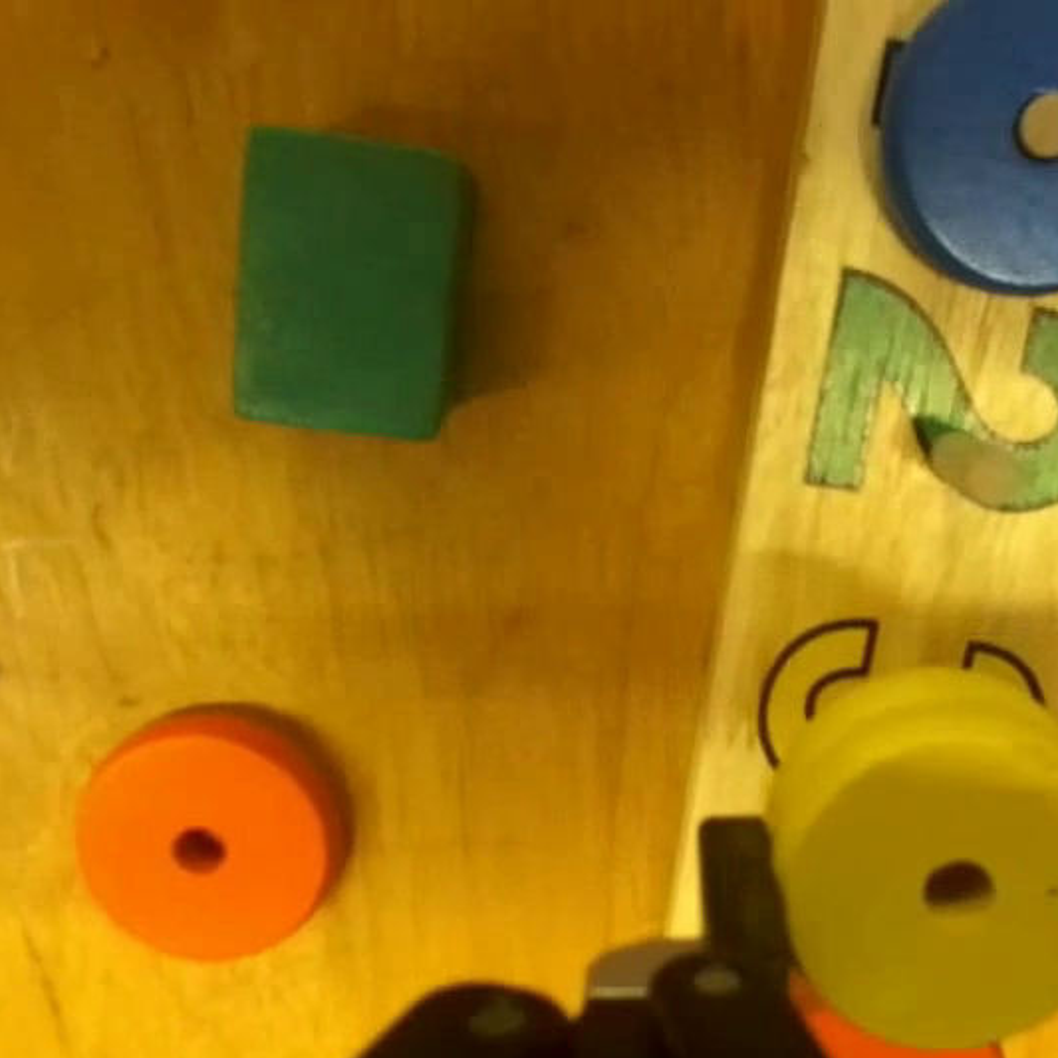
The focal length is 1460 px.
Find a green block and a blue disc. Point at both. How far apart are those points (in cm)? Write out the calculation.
Green block: at (350, 201), depth ~ 15.9 cm
Blue disc: at (1021, 221), depth ~ 16.6 cm
Difference in the image plane ~ 7.5 cm
Depth difference = 16.6 - 15.9 = 0.7 cm
Straight-line distance = sqrt(difference in the image plane**2 + depth difference**2) = sqrt(7.5**2 + 0.7**2) = 7.5 cm
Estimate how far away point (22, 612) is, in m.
0.20
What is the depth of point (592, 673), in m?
0.21
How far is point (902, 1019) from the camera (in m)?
0.15
